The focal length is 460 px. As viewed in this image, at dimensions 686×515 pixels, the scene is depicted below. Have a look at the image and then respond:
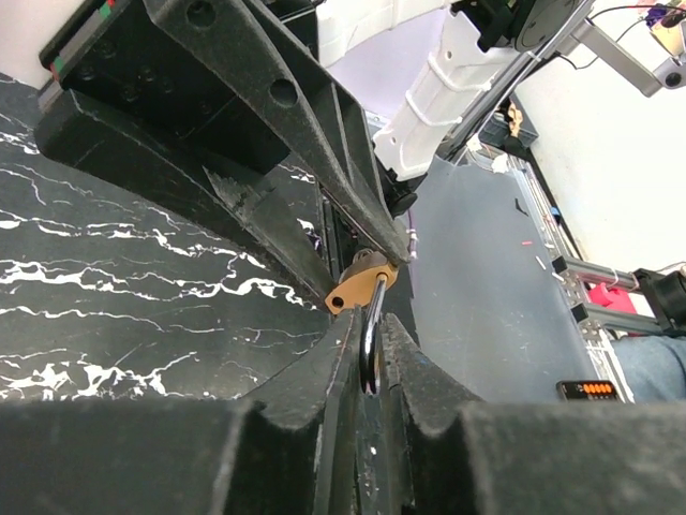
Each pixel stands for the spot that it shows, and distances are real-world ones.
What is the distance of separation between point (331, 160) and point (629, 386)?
880 millimetres

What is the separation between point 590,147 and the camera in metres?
2.595

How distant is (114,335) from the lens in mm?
446

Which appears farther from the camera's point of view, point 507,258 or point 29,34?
point 507,258

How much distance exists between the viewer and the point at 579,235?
2565 millimetres

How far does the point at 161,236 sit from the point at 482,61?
381 millimetres

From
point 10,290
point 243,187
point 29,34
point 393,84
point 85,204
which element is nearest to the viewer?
point 29,34

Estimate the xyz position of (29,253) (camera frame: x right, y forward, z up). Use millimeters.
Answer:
(-293, 451, 3)

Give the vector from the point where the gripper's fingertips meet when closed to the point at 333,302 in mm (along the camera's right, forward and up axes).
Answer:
(-11, 38, 1)

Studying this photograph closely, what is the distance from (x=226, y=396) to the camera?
0.462m

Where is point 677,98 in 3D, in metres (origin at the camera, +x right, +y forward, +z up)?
(1.685, 2.204, 0.801)

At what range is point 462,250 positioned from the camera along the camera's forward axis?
0.781m

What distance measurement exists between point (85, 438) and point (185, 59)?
0.489 ft

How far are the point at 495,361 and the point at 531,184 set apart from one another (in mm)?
545

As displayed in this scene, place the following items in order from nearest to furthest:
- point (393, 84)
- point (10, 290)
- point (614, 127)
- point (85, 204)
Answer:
1. point (10, 290)
2. point (85, 204)
3. point (393, 84)
4. point (614, 127)

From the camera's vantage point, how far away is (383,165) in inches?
21.63

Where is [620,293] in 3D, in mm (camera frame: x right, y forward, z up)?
(602, 962, -78)

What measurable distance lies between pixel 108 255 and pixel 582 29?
30.58 inches

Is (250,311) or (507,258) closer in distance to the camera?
(250,311)

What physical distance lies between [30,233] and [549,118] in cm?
303.5

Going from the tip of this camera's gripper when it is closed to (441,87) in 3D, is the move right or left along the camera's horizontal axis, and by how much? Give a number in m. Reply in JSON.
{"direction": "right", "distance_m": 0.091}

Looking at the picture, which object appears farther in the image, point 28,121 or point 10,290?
point 28,121

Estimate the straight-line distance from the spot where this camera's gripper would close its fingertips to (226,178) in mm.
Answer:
84

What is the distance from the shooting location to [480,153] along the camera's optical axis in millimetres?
1006

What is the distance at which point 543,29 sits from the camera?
39.6 cm

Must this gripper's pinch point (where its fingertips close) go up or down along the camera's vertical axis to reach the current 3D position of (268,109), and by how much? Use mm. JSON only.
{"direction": "up", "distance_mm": 67}

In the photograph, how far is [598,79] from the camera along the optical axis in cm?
261.2
